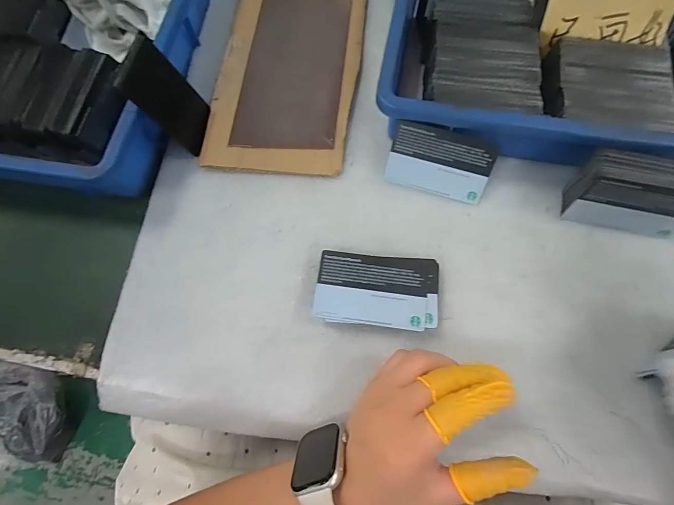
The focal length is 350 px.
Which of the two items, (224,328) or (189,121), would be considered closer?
(224,328)

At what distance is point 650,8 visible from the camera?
0.889 ft

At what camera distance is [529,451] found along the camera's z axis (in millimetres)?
250

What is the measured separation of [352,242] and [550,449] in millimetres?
211

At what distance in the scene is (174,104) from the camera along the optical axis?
0.303 m

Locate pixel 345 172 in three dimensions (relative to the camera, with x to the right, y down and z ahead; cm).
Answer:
(0.8, -7.4, 32.1)

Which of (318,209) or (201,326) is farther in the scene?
(318,209)

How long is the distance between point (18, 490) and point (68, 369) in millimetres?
970

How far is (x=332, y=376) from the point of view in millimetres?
273

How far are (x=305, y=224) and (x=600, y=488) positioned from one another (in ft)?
0.965

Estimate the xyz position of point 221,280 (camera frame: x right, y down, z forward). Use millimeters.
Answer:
(-97, 24, 295)

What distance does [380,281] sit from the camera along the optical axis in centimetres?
27.4

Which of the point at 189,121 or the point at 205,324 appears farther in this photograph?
the point at 189,121

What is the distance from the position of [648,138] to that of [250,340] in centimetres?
33.6

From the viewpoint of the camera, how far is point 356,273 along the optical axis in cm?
27.6

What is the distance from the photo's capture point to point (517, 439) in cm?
25.4

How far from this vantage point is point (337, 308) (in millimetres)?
270

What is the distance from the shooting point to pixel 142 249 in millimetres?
303

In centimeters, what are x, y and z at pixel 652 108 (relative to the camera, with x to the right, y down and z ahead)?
(24.0, -11.0, 26.6)

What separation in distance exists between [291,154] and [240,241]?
93 millimetres

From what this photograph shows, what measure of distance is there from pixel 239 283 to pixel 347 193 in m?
0.123
